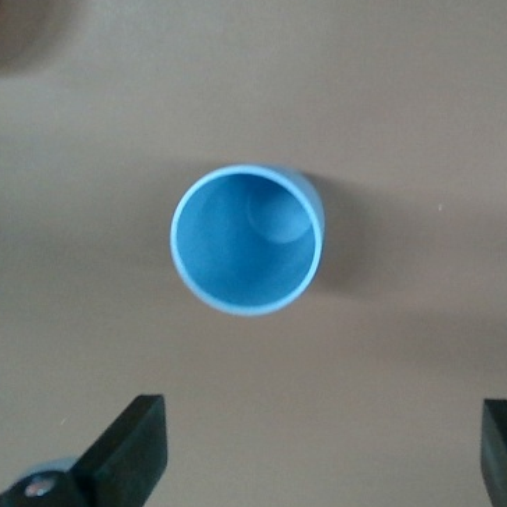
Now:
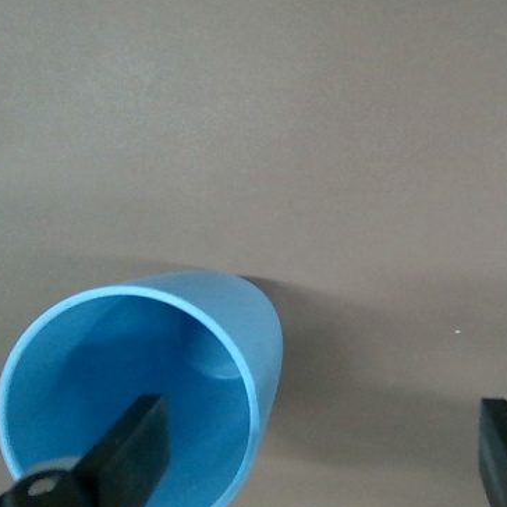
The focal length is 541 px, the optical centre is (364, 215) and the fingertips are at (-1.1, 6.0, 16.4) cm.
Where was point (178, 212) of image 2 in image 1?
[246, 127]
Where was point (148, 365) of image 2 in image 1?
[234, 233]
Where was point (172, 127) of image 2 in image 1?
[238, 66]
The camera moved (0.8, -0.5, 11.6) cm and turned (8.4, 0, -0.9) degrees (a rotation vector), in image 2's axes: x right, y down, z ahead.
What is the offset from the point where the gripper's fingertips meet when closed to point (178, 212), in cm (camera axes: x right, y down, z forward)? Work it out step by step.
Same point in image 1: (246, 127)
Lens distortion: small
Corrected for the turn = (246, 127) rotated by (-8.4, 0, 0.9) degrees = (248, 205)
Parallax in x = 248 − 178 = 70 px
Pixels from centre = 248 − 364 = -116 px
Depth = (focal length × move right − pixels from centre × move ahead) ÷ parallax = (541 × 0.8 − (-116) × 11.6) ÷ 70 = (432.8 − (-1345.6)) ÷ 70 = 1778.4 ÷ 70 = 25.4 cm
Right of the camera = (x − centre x) × depth ÷ focal length = (178 − 364) × 25.4 ÷ 541 = -8.7 cm
Down from the camera = (y − centre y) × depth ÷ focal length = (212 − 215) × 25.4 ÷ 541 = -0.1 cm
From the fingertips = (right, down, depth) − fingertips = (-8.7, -0.1, 25.4) − (-1.1, 6.0, 16.4) = (-7.6, -6.1, 9.0) cm
Is that point where the fingertips would close? no
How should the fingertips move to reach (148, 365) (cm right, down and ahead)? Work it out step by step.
Same point in image 1: (234, 233)
Lens distortion: small
Corrected for the turn = (234, 233) rotated by (-8.4, 0, 0.9) degrees = (231, 311)
Parallax in x = 231 − 148 = 83 px
Pixels from centre = 231 − 364 = -133 px
Depth = (focal length × move right − pixels from centre × move ahead) ÷ parallax = (541 × 0.8 − (-133) × 11.6) ÷ 83 = (432.8 − (-1542.8)) ÷ 83 = 1975.6 ÷ 83 = 23.8 cm
Right of the camera = (x − centre x) × depth ÷ focal length = (148 − 364) × 23.8 ÷ 541 = -9.5 cm
Down from the camera = (y − centre y) × depth ÷ focal length = (365 − 215) × 23.8 ÷ 541 = 6.6 cm
From the fingertips = (right, down, depth) − fingertips = (-9.5, 6.6, 23.8) − (-1.1, 6.0, 16.4) = (-8.4, 0.6, 7.4) cm
Is that point where the fingertips would close? no
